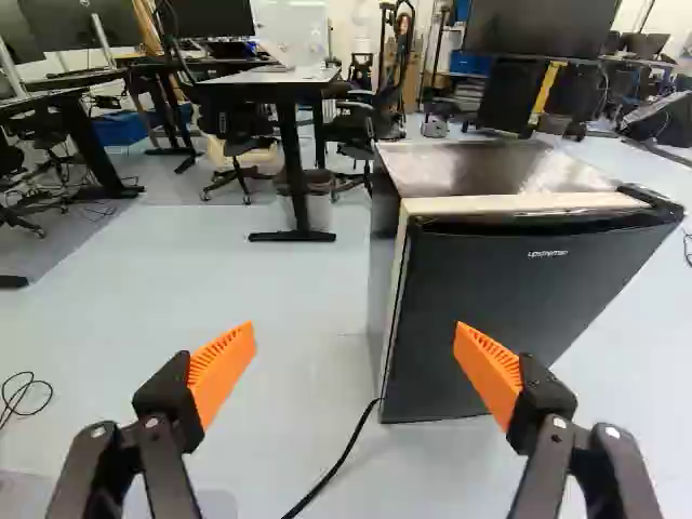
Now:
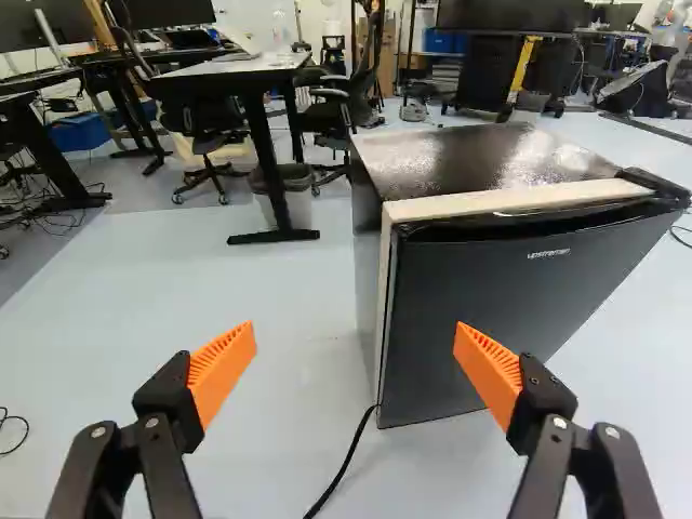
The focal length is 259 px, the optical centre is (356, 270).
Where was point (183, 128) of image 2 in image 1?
[217, 130]
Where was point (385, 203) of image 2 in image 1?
[403, 200]
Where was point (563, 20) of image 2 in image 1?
[589, 46]
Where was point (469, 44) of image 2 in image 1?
[494, 67]
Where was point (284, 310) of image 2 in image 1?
[298, 306]
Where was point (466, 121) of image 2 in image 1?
[485, 139]
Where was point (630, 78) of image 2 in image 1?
[655, 106]
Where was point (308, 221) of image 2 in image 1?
[326, 224]
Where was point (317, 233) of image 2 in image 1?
[333, 236]
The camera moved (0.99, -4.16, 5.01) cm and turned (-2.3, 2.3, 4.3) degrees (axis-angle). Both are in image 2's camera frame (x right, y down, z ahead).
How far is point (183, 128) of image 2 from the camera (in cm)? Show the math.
Match in image 1: (217, 130)
Lens distortion: small
Corrected for the turn = (217, 130) rotated by (2.3, -2.3, -4.3) degrees = (189, 125)
Parallax in x = 189 - 183 = 6 px, too small to triangulate
Depth by eye ~ 146.9 cm
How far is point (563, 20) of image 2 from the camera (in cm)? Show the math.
Match in image 1: (589, 46)
Lens distortion: too large to triangulate
Depth by eye ~ 259.6 cm
